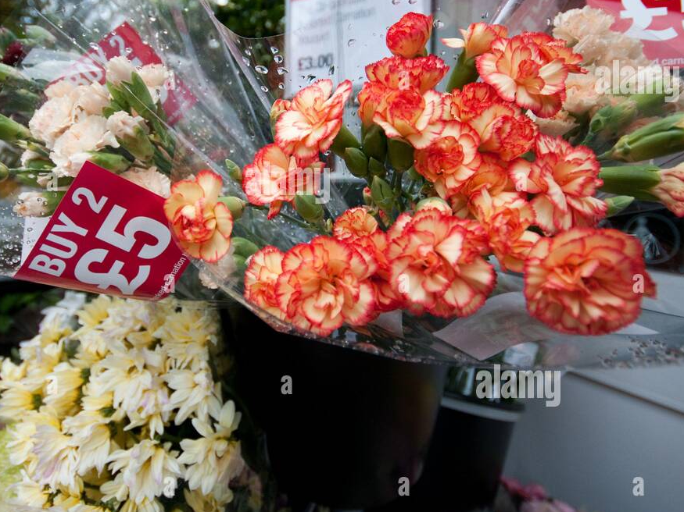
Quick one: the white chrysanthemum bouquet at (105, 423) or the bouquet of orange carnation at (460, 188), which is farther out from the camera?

the white chrysanthemum bouquet

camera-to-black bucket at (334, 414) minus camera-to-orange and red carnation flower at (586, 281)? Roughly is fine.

15cm

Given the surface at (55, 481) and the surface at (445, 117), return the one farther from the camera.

the surface at (55, 481)

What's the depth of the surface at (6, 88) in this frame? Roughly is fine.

46cm

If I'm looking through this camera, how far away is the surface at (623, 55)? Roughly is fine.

41cm

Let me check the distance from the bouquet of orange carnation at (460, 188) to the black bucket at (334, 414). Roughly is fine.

21cm

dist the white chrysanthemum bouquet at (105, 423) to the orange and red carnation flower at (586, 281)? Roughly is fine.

33cm

